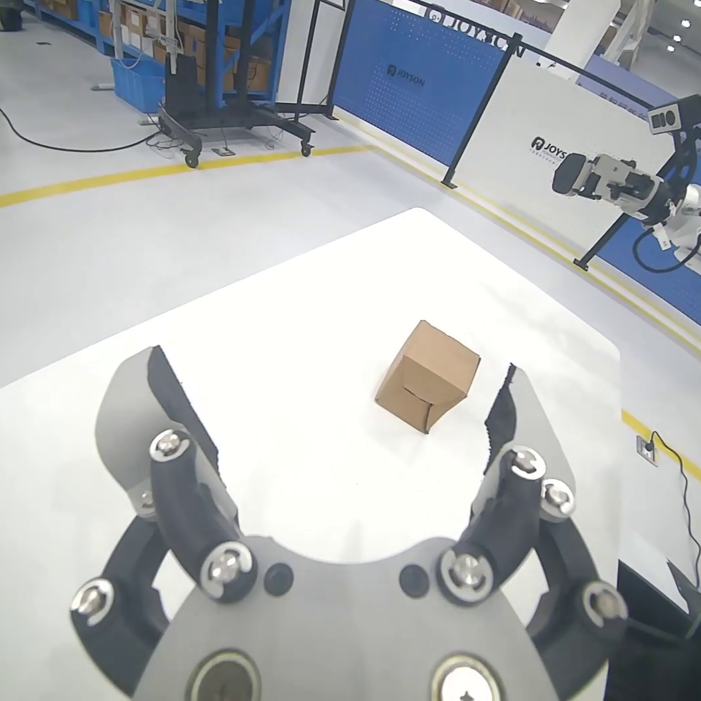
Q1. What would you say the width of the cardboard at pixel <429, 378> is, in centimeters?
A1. 8.1 centimeters

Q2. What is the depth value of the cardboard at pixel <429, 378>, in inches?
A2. 13.1 inches

